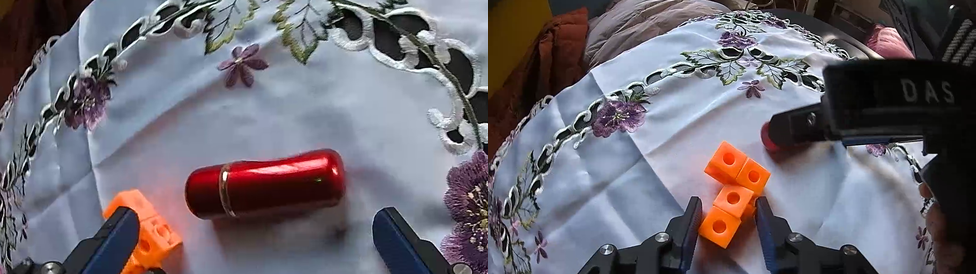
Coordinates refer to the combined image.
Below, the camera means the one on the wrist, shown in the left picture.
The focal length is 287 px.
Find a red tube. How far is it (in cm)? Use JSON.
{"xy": [264, 184], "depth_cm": 11.6}
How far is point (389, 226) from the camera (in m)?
0.093
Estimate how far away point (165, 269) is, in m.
0.143
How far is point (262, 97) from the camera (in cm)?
15.2
